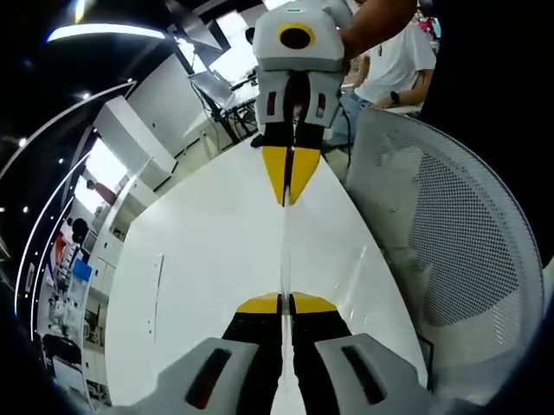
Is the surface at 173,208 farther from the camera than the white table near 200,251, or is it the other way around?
The surface at 173,208.
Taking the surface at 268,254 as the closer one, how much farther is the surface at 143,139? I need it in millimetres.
The surface at 143,139 is 2671 mm farther back.
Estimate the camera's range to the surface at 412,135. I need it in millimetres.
Estimated at 188 mm.
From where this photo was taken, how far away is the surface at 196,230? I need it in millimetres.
The surface at 196,230 sits about 519 mm away.
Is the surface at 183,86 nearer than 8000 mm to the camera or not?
Yep
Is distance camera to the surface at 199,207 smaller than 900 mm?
Yep
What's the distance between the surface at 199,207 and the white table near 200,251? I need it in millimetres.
Around 193 mm, point to point.
